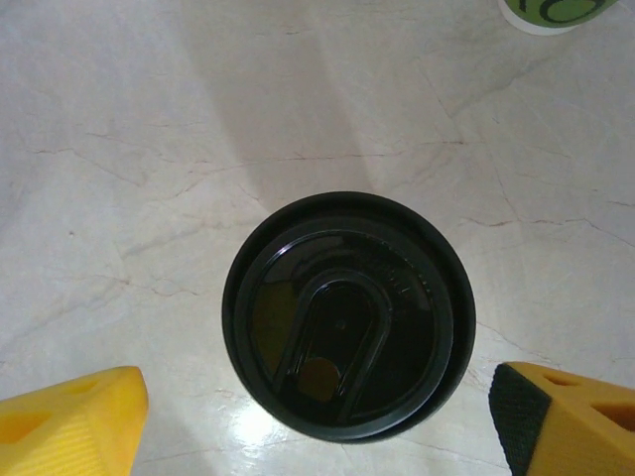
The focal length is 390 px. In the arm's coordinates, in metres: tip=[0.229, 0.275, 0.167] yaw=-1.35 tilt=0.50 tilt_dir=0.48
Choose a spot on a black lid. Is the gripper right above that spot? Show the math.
Black lid: at (349, 301)
Spot straight below the gripper: (336, 341)
Offset right in the image: about 0.005 m
Offset up in the image: about 0.014 m
Image right, in the arm's axes = (cos(yaw), sin(yaw)) = (cos(-1.35), sin(-1.35)) = (0.219, -0.976)
Image up, in the arm's axes = (-sin(yaw), cos(yaw)) = (0.976, 0.219)
Move = offset right * image right + offset up * image up = 0.005 * (0.219, -0.976) + 0.014 * (0.976, 0.219) = (0.015, -0.002) m
New position = tip + move = (0.229, 0.275) + (0.015, -0.002) = (0.244, 0.273) m
Length of the move = sqrt(0.015^2 + (-0.002)^2) = 0.015 m
Lined up (within 0.02 m)? 0.015 < 0.02, so yes
